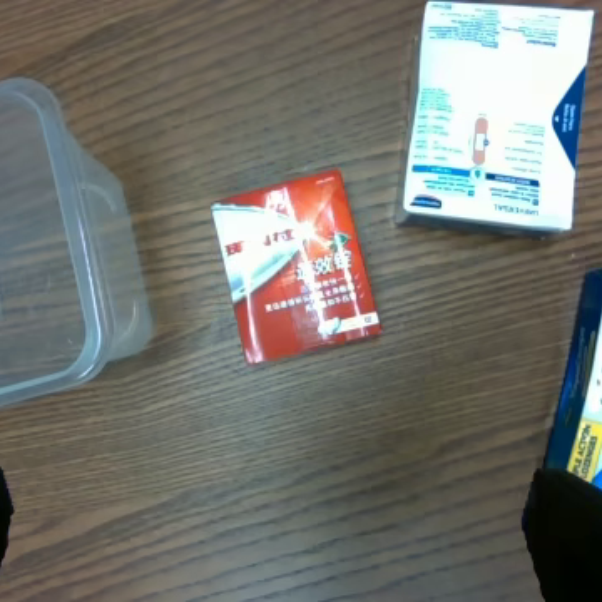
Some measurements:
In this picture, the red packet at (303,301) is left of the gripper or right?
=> right
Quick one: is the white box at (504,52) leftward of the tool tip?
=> No
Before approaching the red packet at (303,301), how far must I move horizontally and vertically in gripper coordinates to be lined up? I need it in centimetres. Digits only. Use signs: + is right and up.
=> (2, -4)
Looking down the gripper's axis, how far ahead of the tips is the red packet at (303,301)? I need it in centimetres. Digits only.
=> 18
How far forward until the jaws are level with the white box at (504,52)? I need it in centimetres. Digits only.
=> 22
